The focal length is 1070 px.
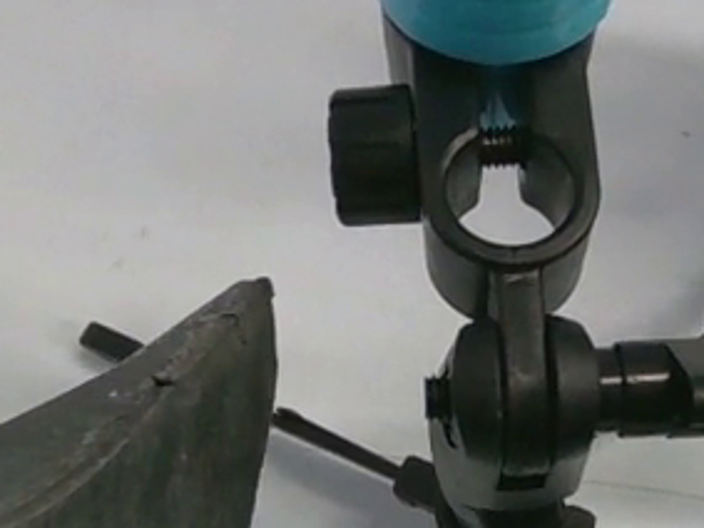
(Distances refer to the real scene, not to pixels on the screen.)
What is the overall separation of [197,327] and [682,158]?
251 millimetres

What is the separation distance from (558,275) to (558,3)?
31 millimetres

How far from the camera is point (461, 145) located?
0.125 m

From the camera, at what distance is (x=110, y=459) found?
0.091 metres

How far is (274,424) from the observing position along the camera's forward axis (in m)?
0.317

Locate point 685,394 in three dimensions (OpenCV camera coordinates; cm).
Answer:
(3.7, 1.5, 11.7)

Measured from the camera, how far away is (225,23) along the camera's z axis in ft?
1.195

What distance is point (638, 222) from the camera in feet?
1.089

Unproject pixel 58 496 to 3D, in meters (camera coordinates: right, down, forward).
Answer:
(-0.021, 0.017, 0.083)

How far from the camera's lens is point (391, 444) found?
319 mm

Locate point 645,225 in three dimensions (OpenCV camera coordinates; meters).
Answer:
(0.094, -0.012, 0.331)

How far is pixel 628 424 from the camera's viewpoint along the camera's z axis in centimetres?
11.8

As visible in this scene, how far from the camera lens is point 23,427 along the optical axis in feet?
0.321

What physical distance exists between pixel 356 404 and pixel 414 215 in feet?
0.643

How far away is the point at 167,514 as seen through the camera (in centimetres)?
10.0

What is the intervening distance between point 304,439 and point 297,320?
0.121 ft
